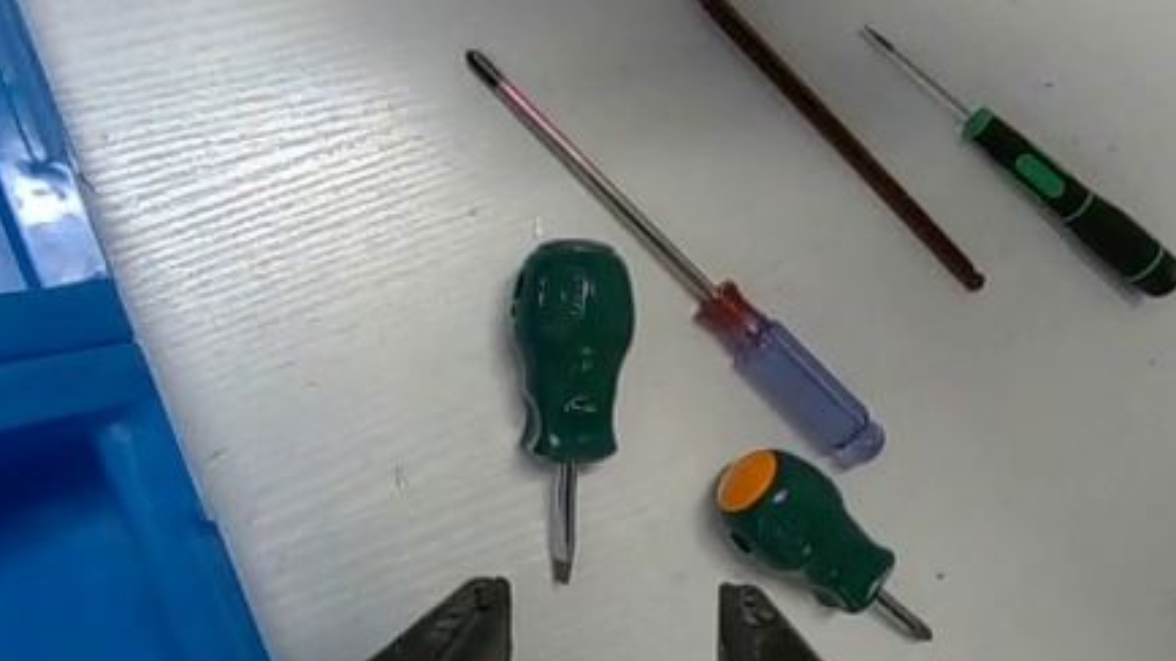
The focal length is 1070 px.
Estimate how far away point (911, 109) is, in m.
0.356
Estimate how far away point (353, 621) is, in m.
0.297
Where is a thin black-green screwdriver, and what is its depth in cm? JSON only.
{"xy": [1106, 231], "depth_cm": 37.4}
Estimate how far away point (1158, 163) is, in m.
0.397
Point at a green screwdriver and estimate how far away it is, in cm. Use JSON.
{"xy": [575, 288], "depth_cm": 28.7}
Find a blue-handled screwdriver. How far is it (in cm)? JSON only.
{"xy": [773, 361], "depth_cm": 32.9}
